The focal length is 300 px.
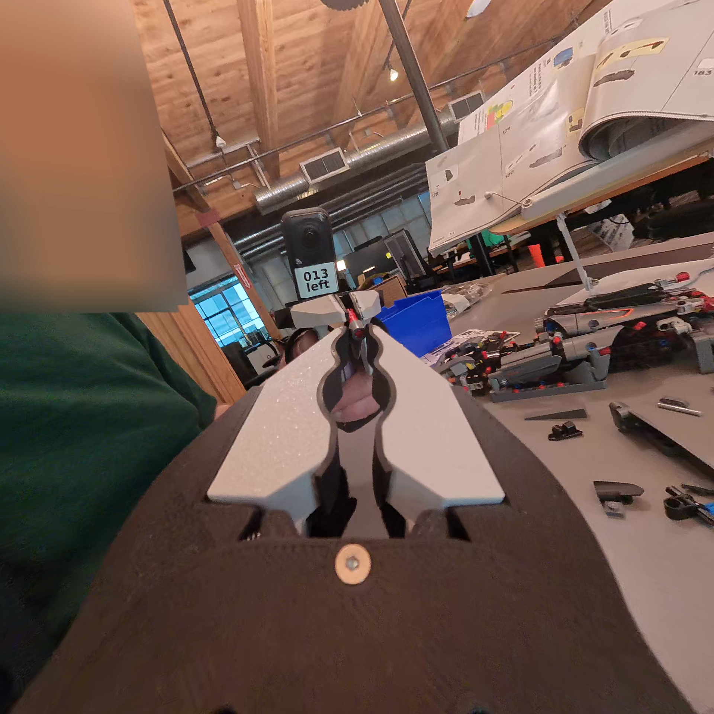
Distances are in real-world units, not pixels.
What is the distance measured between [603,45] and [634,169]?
0.184 m

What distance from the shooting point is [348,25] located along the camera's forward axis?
10.494 feet

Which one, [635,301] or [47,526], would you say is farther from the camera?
[635,301]

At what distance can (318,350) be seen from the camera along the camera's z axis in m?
0.111

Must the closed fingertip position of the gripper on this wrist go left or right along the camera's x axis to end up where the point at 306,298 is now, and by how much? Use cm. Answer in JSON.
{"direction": "left", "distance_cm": 5.1}

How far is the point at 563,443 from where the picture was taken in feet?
0.780

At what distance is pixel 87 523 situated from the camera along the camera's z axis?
0.562 ft

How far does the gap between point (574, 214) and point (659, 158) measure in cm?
207.1

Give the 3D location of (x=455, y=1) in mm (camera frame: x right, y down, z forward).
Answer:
(1117, -4039, 3401)

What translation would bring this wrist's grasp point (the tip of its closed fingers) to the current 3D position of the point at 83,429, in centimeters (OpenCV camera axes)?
(-17.8, 6.2, 4.2)

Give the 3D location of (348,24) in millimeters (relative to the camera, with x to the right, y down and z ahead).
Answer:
(-89, -3552, 3199)

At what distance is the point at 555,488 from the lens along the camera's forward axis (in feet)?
0.215

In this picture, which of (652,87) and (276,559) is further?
(652,87)

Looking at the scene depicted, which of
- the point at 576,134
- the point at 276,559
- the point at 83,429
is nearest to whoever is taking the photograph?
the point at 276,559

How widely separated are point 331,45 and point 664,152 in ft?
14.910

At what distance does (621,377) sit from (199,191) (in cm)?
522.8

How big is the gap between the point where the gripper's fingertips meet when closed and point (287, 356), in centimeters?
10.6

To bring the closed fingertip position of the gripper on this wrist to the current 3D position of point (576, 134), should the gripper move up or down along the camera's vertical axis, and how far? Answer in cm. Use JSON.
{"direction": "up", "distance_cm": 26.6}

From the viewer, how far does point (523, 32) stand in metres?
4.447

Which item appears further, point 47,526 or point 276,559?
point 47,526

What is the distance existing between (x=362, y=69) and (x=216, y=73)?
162.5cm

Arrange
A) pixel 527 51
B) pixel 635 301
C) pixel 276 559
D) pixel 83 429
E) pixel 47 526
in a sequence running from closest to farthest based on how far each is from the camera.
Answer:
pixel 276 559 → pixel 47 526 → pixel 83 429 → pixel 635 301 → pixel 527 51

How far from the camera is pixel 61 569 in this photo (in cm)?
15.4

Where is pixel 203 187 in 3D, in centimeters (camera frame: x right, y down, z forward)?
(-241.0, -266.1, 469.5)

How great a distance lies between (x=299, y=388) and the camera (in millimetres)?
93

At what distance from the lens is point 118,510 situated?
189mm
